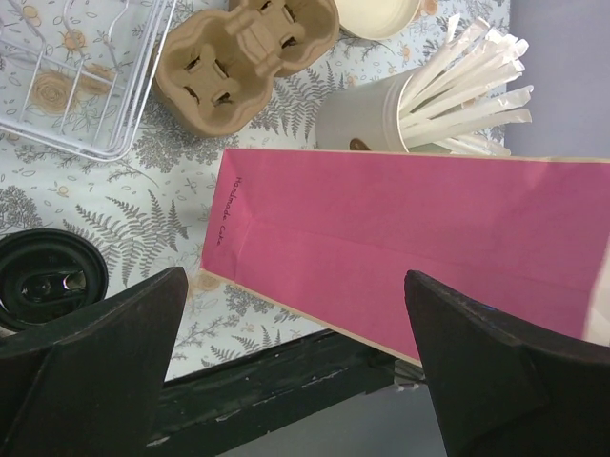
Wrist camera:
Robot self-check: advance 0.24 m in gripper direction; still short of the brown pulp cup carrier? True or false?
True
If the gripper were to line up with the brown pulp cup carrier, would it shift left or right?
Left
